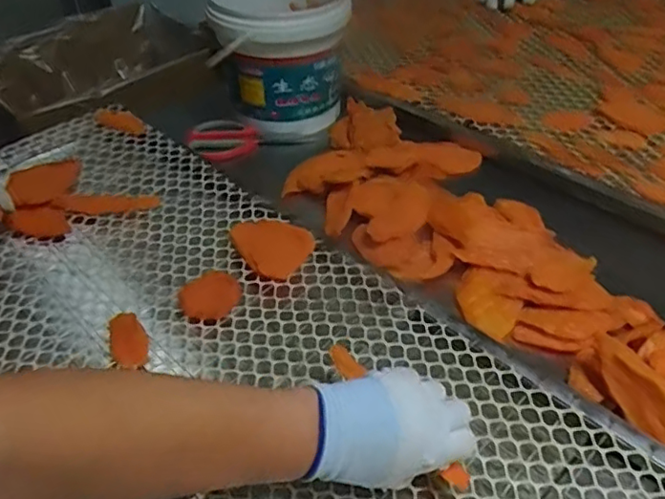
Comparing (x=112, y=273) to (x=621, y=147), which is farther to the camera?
(x=621, y=147)

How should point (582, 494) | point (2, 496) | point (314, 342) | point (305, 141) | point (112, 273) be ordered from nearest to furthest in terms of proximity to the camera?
point (2, 496) < point (582, 494) < point (314, 342) < point (112, 273) < point (305, 141)

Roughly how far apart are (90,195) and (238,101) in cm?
25.3

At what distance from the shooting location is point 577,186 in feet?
2.42

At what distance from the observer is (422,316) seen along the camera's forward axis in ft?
1.92

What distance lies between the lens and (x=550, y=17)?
1.12 m

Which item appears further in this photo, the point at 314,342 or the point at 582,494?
the point at 314,342

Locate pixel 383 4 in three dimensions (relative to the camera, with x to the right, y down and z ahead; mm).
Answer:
(97, -467, 1128)

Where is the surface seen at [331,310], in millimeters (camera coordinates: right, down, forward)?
(-1, 61, 593)

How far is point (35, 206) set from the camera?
0.71 meters

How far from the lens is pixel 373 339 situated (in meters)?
0.56

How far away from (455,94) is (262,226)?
38.4cm

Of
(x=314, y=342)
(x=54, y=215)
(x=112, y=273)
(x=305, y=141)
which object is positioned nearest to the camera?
(x=314, y=342)

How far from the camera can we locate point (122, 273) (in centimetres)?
64.2

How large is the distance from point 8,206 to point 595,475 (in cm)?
65.4

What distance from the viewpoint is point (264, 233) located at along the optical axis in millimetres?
678

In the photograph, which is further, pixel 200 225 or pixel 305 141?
pixel 305 141

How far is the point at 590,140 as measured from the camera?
797mm

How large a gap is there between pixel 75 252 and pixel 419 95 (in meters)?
0.53

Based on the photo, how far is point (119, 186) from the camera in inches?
29.56

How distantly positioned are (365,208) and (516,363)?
251 mm

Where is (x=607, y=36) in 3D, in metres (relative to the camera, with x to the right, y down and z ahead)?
(0.478, -0.370, 1.030)

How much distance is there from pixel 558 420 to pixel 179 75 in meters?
0.87
